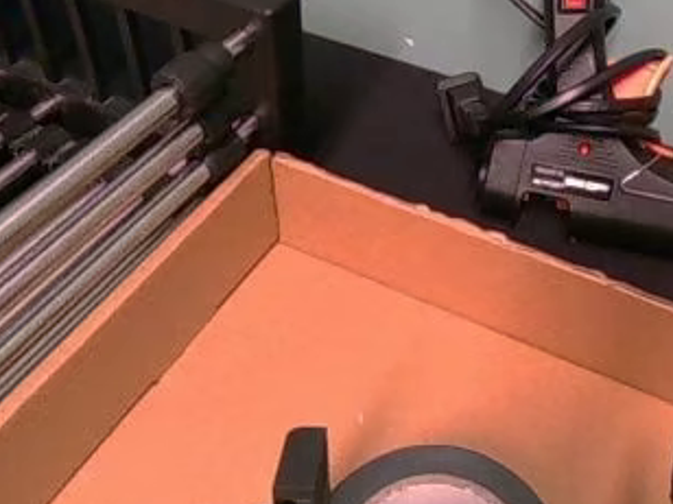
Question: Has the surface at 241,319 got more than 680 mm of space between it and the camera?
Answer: No.

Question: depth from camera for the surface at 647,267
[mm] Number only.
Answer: 293

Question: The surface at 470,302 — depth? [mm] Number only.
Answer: 273

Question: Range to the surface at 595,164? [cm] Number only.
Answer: 28.7

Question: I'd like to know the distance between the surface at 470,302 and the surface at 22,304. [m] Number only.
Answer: 0.128

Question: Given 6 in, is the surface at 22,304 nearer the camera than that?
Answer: No.

